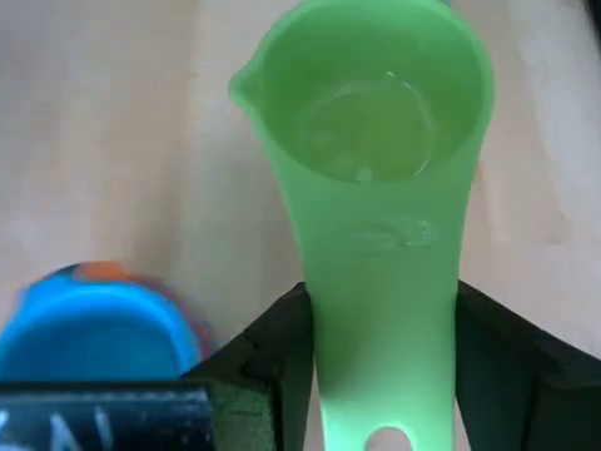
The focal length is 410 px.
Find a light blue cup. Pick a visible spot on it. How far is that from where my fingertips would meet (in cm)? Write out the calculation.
Where the fingertips would meet: pixel (372, 297), depth ≈ 10.9 cm
Light blue cup: pixel (93, 331), depth ≈ 16.1 cm
Forward = object depth - fingertip depth = 16.1 - 10.9 = 5.2 cm
Right of the fingertips ≈ -10.6 cm
Down from the fingertips ≈ 2.3 cm
Distance = sqrt(forward^2 + right^2 + down^2) = sqrt(5.2^2 + (-10.6)^2 + 2.3^2) = 12.0 cm
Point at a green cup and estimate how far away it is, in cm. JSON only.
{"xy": [362, 89], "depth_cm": 13.3}
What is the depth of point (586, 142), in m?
0.276
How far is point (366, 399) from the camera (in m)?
0.093
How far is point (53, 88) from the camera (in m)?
0.252
